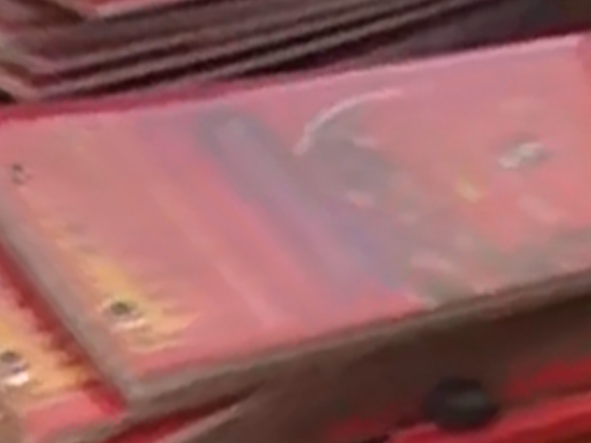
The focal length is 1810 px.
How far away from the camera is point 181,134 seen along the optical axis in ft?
1.714

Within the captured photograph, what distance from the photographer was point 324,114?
0.545 meters

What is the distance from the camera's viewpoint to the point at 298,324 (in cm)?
45.8

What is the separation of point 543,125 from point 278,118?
0.311ft

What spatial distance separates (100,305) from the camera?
0.445m

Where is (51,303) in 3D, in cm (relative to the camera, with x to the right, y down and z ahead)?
(-5.8, 2.0, 45.0)

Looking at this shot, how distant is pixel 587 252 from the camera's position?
1.719 feet

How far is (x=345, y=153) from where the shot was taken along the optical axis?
528 mm

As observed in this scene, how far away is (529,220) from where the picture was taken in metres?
0.534

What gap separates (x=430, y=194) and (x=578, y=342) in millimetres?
62

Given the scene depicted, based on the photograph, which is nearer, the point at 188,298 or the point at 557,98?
the point at 188,298

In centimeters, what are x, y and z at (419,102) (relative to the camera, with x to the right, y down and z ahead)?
(3.9, -3.7, 56.8)

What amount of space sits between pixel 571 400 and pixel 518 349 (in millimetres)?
21

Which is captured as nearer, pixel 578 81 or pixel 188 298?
pixel 188 298

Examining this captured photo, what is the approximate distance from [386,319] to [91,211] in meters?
0.081

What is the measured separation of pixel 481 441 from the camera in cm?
48.5

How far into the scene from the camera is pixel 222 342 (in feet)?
1.453

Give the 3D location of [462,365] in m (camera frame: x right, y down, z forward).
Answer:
(0.045, 0.039, 0.484)

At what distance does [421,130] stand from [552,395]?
102 millimetres

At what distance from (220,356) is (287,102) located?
12.7 cm
